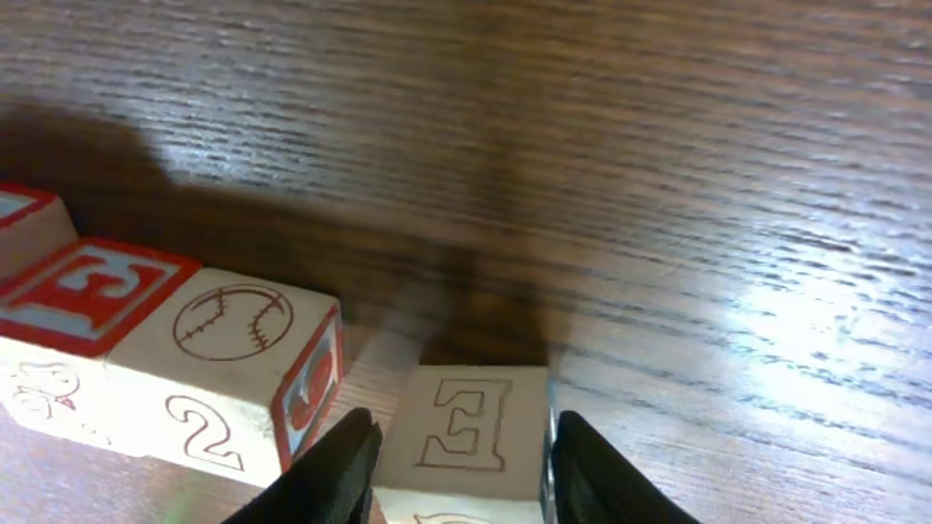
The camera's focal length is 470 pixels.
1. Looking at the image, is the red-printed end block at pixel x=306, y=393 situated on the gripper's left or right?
left
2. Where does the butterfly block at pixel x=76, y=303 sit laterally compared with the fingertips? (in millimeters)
left by 72
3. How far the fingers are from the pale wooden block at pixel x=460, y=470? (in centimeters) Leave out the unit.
1.4
